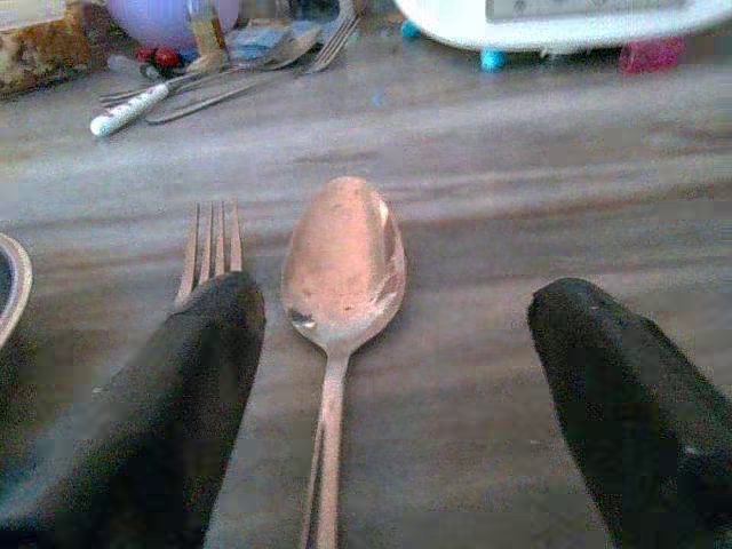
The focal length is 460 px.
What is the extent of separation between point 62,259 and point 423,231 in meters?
0.152

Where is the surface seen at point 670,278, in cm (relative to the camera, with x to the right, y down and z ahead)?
(9.4, 0.3, 14.1)

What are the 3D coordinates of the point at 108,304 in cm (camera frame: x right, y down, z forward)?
(-9.3, 1.3, 16.7)

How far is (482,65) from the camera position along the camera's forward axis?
0.313 meters

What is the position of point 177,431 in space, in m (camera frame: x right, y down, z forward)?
(-0.026, 0.022, 0.063)

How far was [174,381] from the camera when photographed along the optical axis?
6.4 centimetres

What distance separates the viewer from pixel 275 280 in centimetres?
16.6

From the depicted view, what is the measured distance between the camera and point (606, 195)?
17.8cm

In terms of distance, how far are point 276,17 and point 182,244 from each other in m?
0.332

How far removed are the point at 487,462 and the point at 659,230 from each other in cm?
10.8

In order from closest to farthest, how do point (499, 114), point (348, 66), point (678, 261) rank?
point (678, 261) → point (499, 114) → point (348, 66)

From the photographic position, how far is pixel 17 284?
0.389 ft

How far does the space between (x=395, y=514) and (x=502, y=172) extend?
15.0 cm

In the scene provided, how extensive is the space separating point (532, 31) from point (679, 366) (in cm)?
28.6

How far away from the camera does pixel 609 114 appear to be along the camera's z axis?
23.1 centimetres

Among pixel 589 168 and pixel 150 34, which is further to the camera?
pixel 150 34

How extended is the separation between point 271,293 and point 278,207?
5.8 centimetres

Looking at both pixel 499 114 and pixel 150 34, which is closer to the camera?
pixel 499 114

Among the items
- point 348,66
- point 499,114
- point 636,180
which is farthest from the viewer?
point 348,66

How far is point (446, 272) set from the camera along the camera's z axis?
0.155 metres

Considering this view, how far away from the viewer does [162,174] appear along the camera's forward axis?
0.249 m

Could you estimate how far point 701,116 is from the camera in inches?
8.66

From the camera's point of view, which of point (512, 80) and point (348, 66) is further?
point (348, 66)
